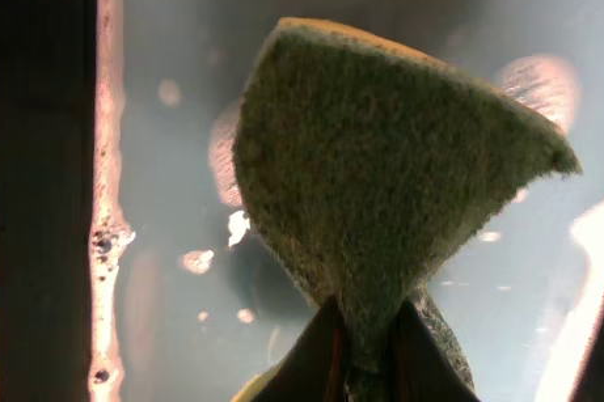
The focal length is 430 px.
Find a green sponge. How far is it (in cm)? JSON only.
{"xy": [385, 152], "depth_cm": 8.2}
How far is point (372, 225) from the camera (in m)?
0.083
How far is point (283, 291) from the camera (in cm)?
14.2
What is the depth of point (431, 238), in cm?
8.5
